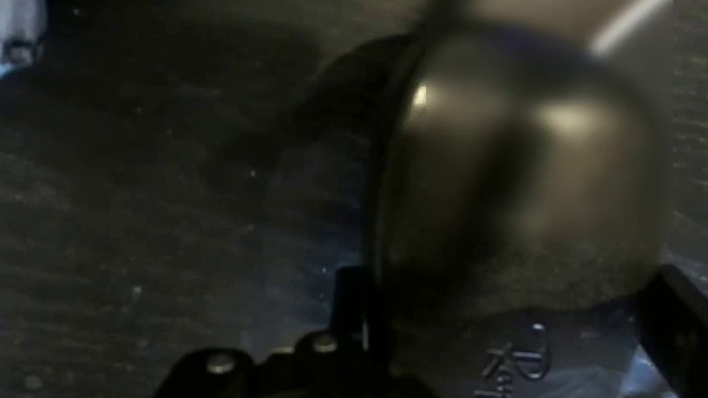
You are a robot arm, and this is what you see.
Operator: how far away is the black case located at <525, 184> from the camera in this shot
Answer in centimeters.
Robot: It's 13.6 cm away.
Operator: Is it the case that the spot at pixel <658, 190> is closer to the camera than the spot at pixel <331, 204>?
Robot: yep
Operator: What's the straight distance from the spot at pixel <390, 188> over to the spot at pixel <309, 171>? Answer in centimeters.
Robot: The distance is about 5.0 cm.
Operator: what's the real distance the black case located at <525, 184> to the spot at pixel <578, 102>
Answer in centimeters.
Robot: Best guess: 2.0 cm.
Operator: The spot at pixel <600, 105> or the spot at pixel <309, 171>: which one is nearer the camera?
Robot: The nearer one is the spot at pixel <600, 105>.
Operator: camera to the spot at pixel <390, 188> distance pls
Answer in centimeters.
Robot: I'd say 13.8 cm.
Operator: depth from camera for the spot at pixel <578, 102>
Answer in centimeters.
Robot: Looks like 13.4 cm.
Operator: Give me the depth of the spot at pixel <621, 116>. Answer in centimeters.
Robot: Roughly 13.6 cm.
